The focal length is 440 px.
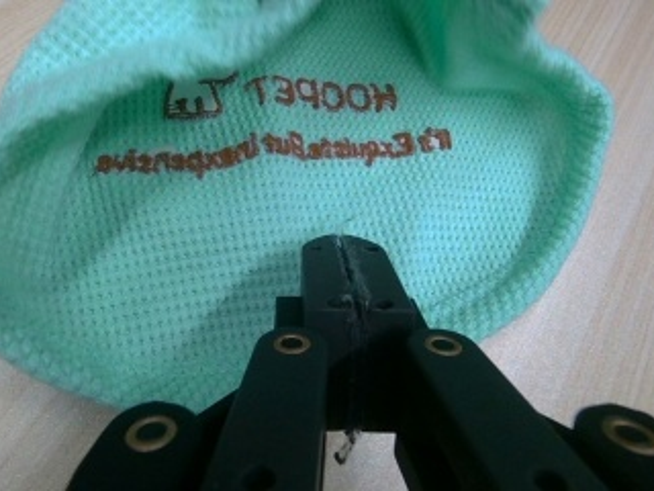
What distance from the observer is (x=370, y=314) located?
2.93 inches

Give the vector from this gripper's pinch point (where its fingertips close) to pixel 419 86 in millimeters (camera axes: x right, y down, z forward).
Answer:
(22, -49, 8)

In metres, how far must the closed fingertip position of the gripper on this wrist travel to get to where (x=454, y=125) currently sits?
0.05

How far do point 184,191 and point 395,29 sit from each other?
0.250 ft

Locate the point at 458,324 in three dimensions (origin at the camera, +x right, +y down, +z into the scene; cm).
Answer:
(2.9, 1.7, 10.0)

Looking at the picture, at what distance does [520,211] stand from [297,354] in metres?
0.08

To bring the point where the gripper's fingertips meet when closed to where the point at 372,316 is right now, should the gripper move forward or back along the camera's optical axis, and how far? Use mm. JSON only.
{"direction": "back", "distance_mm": 39}

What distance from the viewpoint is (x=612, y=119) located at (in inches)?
5.05

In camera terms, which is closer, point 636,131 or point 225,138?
point 225,138

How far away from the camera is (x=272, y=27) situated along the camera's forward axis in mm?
106

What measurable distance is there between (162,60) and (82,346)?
6.4cm

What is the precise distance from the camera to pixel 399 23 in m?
0.13

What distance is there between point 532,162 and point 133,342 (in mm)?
110

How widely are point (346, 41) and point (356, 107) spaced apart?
0.067 feet

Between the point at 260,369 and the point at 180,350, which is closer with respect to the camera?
the point at 260,369

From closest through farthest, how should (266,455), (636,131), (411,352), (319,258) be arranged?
(266,455) < (411,352) < (319,258) < (636,131)

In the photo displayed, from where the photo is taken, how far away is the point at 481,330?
0.10m

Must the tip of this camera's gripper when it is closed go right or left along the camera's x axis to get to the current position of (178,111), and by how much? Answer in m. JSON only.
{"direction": "left", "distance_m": 0.037}

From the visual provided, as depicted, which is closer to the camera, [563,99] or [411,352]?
[411,352]

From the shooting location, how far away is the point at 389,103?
0.379ft

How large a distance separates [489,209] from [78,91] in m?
0.10

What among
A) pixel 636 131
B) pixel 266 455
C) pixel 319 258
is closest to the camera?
pixel 266 455

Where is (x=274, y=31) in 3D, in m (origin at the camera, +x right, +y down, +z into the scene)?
(-0.013, -0.052, 0.107)

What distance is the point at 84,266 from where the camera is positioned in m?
0.09

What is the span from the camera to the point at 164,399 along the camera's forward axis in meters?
0.08

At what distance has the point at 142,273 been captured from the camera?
8.9cm

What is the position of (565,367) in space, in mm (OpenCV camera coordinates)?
(64, 33, 123)
